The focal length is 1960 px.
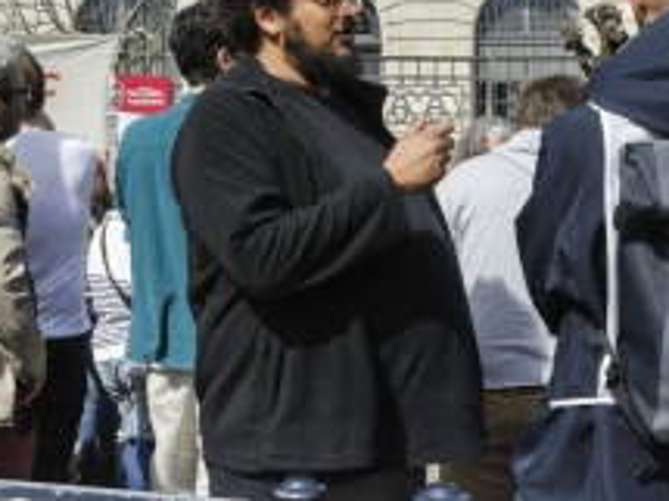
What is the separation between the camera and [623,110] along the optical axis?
3.27 m

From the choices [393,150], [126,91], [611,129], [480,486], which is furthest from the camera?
[126,91]

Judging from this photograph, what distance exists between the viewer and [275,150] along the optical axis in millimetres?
4056

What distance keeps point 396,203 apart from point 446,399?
46 centimetres

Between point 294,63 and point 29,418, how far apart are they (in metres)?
2.39

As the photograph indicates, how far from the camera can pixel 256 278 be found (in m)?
3.88

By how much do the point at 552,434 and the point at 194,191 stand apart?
100 cm

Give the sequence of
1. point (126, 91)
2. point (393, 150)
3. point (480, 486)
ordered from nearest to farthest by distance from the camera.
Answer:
point (393, 150)
point (480, 486)
point (126, 91)

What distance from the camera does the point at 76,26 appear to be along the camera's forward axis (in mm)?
32091

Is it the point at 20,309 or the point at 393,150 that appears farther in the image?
the point at 20,309

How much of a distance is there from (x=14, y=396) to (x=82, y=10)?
26521 mm

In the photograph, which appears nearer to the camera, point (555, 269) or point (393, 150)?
point (555, 269)

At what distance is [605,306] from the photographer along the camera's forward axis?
325cm

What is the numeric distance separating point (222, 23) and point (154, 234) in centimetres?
225

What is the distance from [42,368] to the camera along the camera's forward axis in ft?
18.8

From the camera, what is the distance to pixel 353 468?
12.9 ft

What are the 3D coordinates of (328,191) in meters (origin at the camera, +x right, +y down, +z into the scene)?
(-0.01, -0.12, 4.09)

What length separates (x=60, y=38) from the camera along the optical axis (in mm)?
13298

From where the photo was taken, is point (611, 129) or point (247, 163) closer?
point (611, 129)

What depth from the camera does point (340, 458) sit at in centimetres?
393

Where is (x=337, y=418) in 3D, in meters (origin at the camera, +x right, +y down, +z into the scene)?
(0.01, 0.34, 3.94)

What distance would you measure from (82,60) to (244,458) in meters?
9.67

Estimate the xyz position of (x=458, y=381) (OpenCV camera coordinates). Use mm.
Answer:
(257, 272, 4098)
